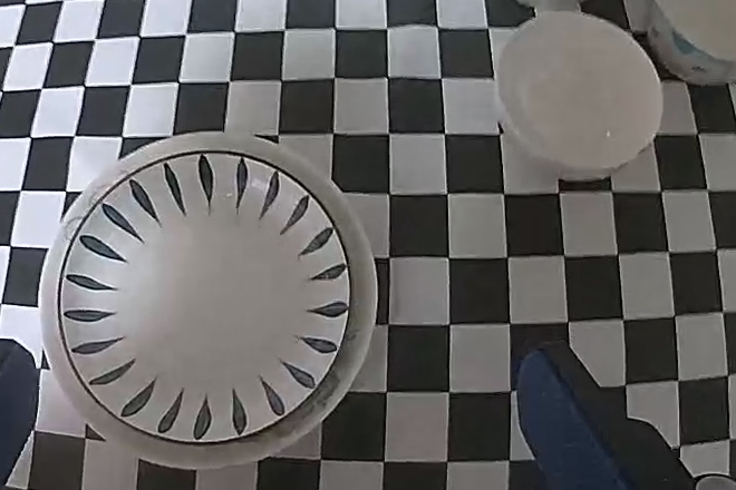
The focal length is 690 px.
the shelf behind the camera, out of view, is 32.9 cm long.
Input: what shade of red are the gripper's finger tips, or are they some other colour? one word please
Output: blue
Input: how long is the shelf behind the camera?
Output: the shelf is 32.9 cm long.
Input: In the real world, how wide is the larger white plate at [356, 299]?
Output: Around 184 millimeters across.
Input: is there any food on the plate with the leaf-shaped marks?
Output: no, that plate is empty.
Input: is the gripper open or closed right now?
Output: it's open
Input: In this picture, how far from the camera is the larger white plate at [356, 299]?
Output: Maybe 353 millimeters.
